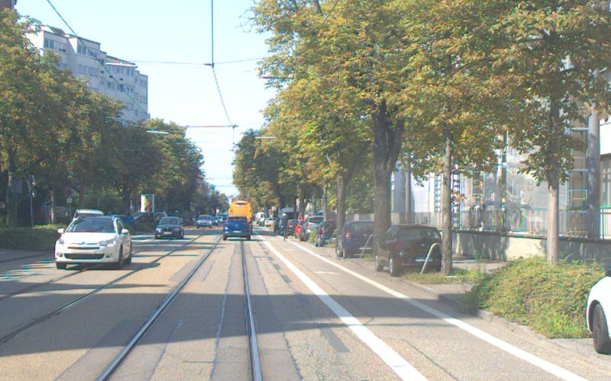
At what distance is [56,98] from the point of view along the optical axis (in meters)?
42.4

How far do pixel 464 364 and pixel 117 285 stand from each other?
12.4m

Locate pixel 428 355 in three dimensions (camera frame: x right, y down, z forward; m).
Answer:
(1.42, 1.82, 11.16)

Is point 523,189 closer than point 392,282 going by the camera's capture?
No

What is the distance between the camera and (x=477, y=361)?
1073cm

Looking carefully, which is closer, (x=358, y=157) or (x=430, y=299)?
(x=430, y=299)

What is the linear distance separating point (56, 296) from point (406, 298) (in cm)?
702

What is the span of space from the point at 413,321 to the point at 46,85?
2987 centimetres

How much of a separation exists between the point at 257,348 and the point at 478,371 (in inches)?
115

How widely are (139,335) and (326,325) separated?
284 centimetres

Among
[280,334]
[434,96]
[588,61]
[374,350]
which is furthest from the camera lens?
[434,96]

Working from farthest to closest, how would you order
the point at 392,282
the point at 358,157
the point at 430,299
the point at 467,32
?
the point at 358,157, the point at 392,282, the point at 430,299, the point at 467,32

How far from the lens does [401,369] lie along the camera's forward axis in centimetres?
983

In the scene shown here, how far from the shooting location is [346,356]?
10.5 m

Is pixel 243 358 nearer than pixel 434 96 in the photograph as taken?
Yes

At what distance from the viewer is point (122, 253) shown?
27769 mm

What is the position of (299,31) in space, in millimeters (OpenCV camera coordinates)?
(-190, -5121, 32448)

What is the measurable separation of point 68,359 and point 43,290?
1002 centimetres

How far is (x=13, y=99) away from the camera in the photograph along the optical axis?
39.2m

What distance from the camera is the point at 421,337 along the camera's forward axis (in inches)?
504

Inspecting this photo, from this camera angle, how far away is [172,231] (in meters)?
62.4

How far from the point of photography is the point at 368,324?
14.3 meters

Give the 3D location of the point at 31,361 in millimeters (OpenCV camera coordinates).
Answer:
(-2868, 1704, 9957)
